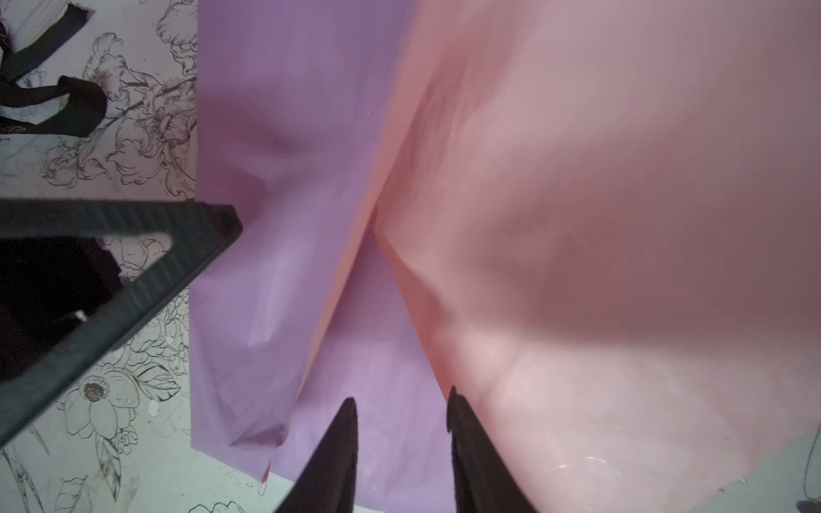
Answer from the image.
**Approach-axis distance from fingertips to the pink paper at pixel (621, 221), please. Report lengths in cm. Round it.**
8 centimeters

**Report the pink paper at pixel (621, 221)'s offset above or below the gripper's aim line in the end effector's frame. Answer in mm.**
Up by 31 millimeters

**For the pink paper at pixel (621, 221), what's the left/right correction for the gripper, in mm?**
Right by 119 millimeters

